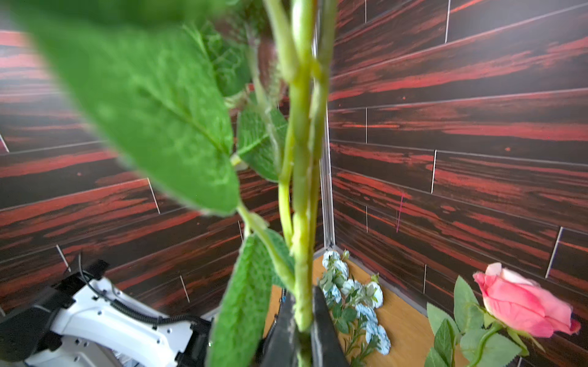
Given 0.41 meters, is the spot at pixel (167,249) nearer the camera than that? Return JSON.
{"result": false}

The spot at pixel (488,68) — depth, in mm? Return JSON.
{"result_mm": 408}

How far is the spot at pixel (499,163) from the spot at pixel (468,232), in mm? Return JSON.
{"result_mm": 175}

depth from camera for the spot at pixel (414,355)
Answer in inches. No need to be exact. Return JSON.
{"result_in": 22}

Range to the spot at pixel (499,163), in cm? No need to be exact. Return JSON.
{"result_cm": 43}

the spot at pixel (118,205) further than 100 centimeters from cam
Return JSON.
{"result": false}

